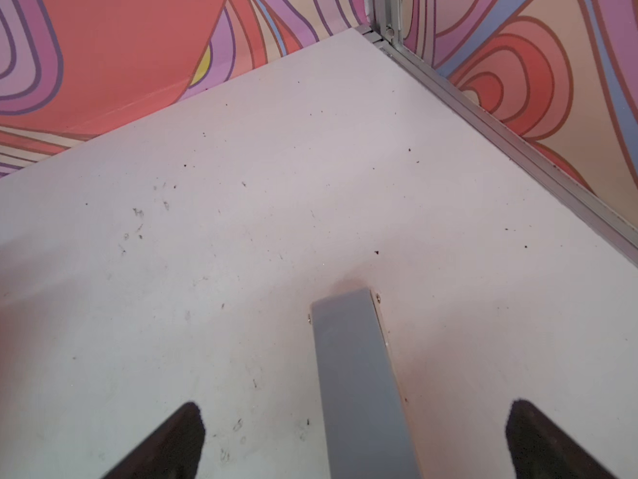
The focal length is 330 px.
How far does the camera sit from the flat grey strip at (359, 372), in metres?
Maybe 0.140 metres.
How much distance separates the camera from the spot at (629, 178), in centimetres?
Around 22.7 centimetres.
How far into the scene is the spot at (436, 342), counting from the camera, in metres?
0.190 metres.
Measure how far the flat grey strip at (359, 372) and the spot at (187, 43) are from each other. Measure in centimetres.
That's roughly 42.7 centimetres.
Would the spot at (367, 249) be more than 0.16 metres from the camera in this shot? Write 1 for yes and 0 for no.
1
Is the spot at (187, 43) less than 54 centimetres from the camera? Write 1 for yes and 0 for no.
1
